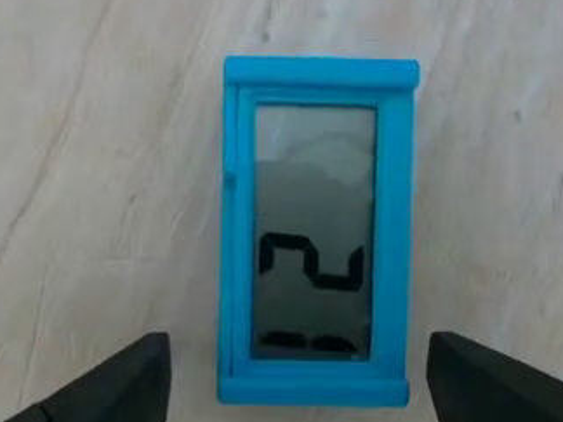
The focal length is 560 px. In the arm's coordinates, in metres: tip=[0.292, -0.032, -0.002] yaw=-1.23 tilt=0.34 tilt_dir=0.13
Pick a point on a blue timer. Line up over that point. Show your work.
Blue timer: pixel (318, 230)
Spot straight below the gripper: (296, 350)
Gap right in the image ≈ 0.003 m
Gap up in the image ≈ 0.022 m
Image right, in the arm's axes = (cos(yaw), sin(yaw)) = (cos(-1.23), sin(-1.23)) = (0.334, -0.942)
Image up, in the arm's axes = (-sin(yaw), cos(yaw)) = (0.942, 0.334)
Move = gap right * image right + gap up * image up = 0.003 * (0.334, -0.942) + 0.022 * (0.942, 0.334) = (0.022, 0.005) m
Goal = tip + move = (0.292, -0.032) + (0.022, 0.005) = (0.314, -0.027) m
Distance to move = sqrt(0.022^2 + 0.005^2) = 0.023 m
Lined up before moving (within 0.02 m)? 0.023 >= 0.02, so no
